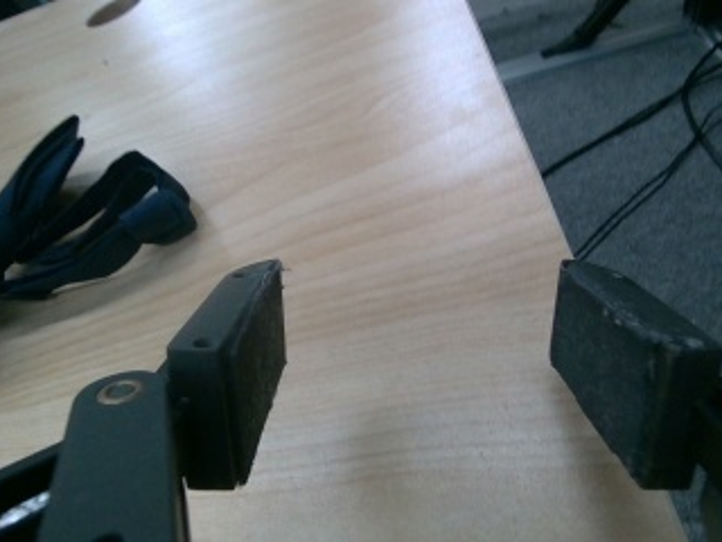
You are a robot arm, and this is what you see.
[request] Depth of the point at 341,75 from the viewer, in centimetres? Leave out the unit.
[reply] 22.4
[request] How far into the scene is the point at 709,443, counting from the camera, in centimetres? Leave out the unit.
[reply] 6.4
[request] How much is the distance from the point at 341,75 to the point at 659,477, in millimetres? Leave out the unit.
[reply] 203
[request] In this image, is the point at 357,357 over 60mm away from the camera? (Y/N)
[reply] Y.
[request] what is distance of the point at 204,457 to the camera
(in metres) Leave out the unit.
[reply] 0.073
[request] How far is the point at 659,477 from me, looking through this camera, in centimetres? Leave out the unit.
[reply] 6.8
